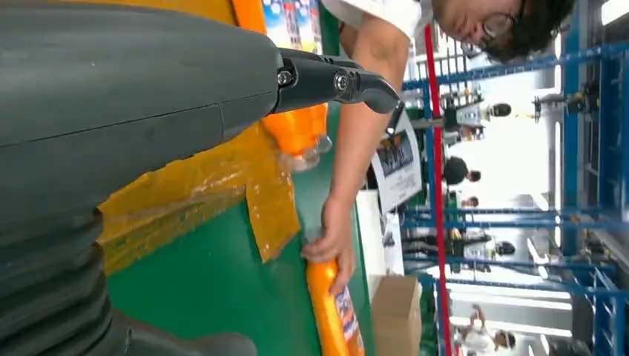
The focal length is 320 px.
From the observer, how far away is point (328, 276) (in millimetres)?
526

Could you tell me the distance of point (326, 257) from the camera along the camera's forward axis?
0.520 meters

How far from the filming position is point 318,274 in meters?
0.526

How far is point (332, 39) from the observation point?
75.6 centimetres

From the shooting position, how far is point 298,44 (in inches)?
16.33

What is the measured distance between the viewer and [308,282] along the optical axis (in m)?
0.544
